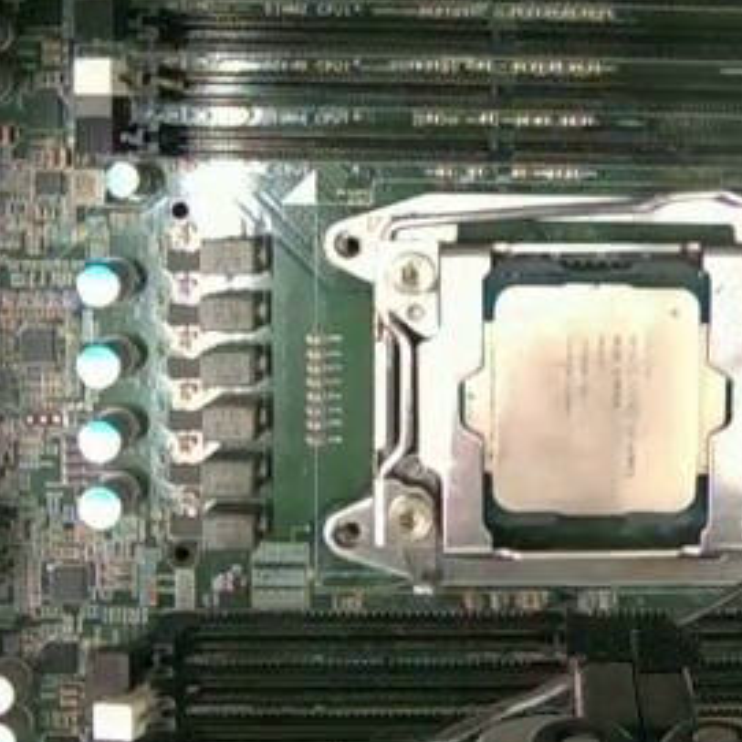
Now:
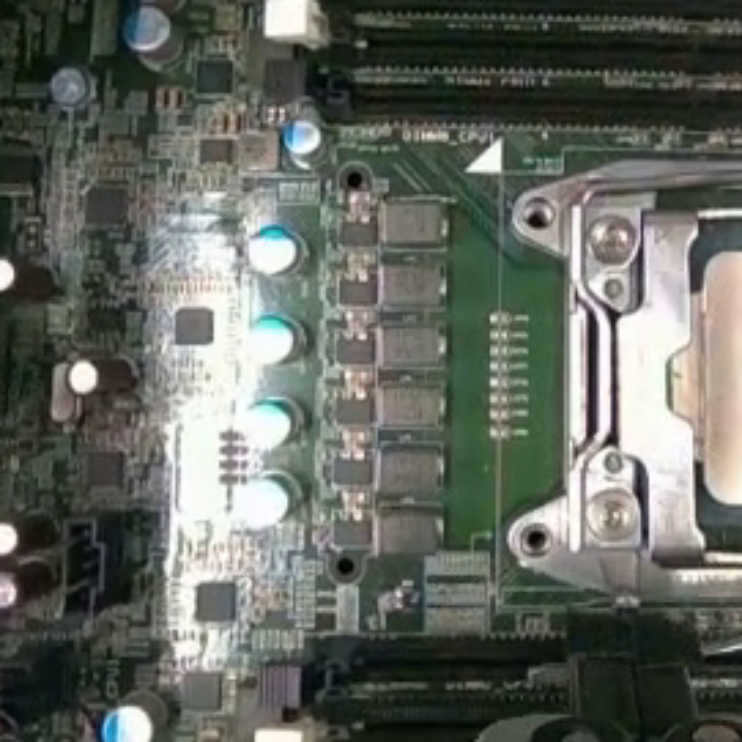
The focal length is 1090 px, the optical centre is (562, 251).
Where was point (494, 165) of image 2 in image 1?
[308, 197]
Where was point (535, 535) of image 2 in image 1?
[349, 528]
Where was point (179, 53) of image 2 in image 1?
[8, 91]
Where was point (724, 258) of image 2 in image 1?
[515, 291]
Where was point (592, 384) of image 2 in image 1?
[395, 402]
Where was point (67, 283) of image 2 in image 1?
out of view
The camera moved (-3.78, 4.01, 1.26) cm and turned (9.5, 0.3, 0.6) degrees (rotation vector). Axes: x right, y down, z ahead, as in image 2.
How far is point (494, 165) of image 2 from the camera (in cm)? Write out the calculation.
In image 1: (308, 197)
Lens distortion: small
Without the rotation = (308, 197) rotated by (-9.5, -0.3, -0.6) degrees = (301, 381)
Parallax in y = 381 − 165 = 216 px
Pixels from centre = 381 − 251 = 130 px
Depth = (focal length × move down − pixels from centre × move ahead) / parallax = (1090 × 4.01 − 130 × 1.26) / 216 = (4370.9 − 163.8) / 216 = 4207.1 / 216 = 19.5 cm
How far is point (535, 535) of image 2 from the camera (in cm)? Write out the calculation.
In image 1: (349, 528)
Lens distortion: small
Without the rotation = (349, 528) rotated by (-9.5, -0.3, -0.6) degrees = (334, 734)
Parallax in x = 334 − 535 = -201 px
Pixels from centre = 334 − 562 = -228 px
Depth = (focal length × move right − pixels from centre × move ahead) / parallax = (1090 × (-3.78) − (-228) × 1.26) / (-201) = (-4120.2 − (-287.28)) / (-201) = -3832.92 / (-201) = 19.1 cm
